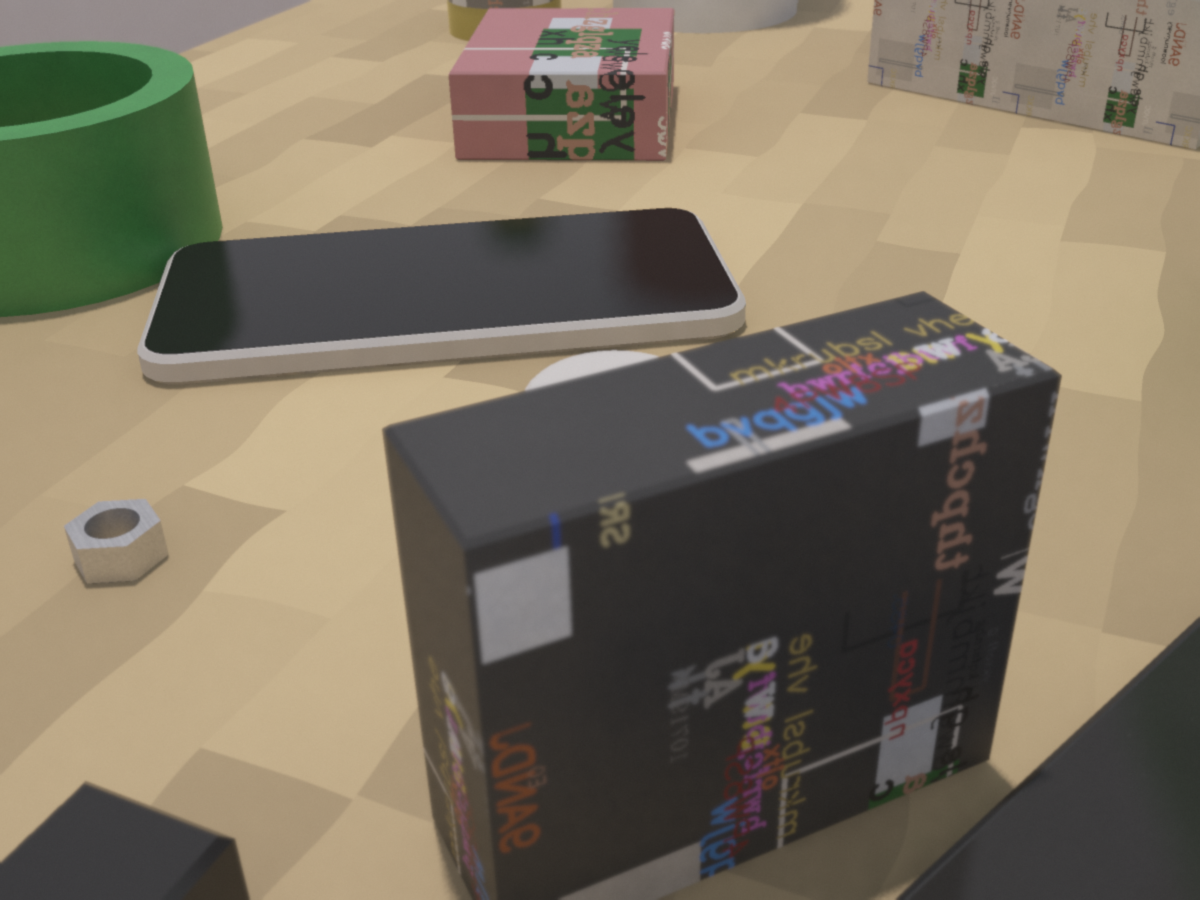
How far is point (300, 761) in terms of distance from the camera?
20.9 centimetres

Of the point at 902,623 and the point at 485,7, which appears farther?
the point at 485,7

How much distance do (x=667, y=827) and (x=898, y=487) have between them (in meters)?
0.056

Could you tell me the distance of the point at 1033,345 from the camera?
1.064 feet

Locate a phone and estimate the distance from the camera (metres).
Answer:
(437, 295), 0.338 metres

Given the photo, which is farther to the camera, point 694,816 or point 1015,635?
point 1015,635

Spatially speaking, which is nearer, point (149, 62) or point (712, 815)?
point (712, 815)

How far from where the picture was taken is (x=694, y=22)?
58.4 centimetres

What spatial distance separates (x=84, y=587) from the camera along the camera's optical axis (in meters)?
0.249

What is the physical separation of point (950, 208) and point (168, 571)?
263 mm

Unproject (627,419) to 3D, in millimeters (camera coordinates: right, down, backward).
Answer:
(3, -4, -160)

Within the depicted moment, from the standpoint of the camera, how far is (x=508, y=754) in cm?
15.7

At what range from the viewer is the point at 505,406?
0.535 ft

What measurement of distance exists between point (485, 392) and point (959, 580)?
0.155m

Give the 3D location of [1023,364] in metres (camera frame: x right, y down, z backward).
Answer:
(0.055, -0.011, -0.169)

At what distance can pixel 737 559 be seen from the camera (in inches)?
6.22

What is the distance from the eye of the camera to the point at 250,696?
0.729ft

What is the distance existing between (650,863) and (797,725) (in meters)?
0.028
